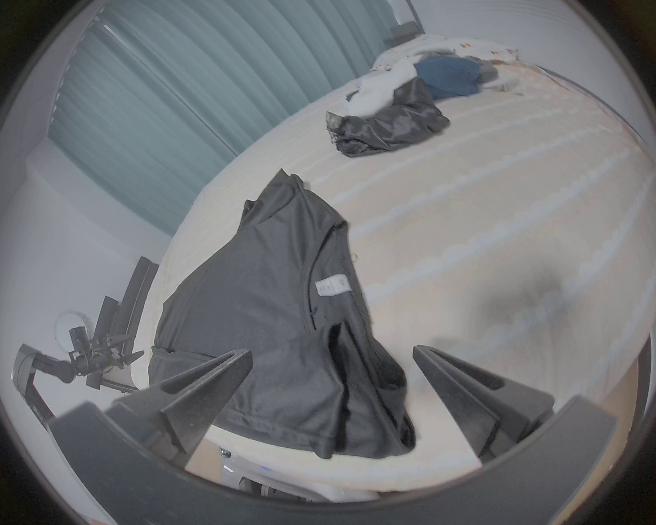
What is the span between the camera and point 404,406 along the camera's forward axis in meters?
0.104

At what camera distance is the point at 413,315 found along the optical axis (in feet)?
0.446

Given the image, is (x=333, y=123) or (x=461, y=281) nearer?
(x=461, y=281)

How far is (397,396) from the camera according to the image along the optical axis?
10.6 centimetres

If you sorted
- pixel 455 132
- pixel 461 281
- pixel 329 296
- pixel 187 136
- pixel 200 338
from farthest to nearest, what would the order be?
pixel 187 136 > pixel 200 338 > pixel 455 132 > pixel 329 296 > pixel 461 281

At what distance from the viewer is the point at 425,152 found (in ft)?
0.699

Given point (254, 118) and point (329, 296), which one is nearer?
point (329, 296)

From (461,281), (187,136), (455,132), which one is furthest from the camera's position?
(187,136)

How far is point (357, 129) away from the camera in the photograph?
10.21 inches

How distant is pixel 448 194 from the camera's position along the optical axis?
16.9 cm

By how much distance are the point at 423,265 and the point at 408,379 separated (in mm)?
98

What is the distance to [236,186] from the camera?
1.986ft

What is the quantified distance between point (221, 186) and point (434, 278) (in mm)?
1021

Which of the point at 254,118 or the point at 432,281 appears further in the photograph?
the point at 254,118

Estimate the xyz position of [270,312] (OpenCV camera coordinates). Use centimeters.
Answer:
(-7.1, 6.2, 21.0)

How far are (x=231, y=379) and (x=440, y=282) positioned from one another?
0.163 m

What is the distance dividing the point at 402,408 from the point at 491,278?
12.3 centimetres

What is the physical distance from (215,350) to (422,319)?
0.934 ft

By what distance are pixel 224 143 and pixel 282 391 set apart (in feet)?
5.765

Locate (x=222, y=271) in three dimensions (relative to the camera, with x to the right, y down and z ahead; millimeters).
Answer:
(-212, 18, 324)

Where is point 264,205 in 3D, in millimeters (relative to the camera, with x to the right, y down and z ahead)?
(-132, -119, 346)

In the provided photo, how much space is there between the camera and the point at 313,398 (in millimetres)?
131

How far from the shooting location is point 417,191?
0.192 metres
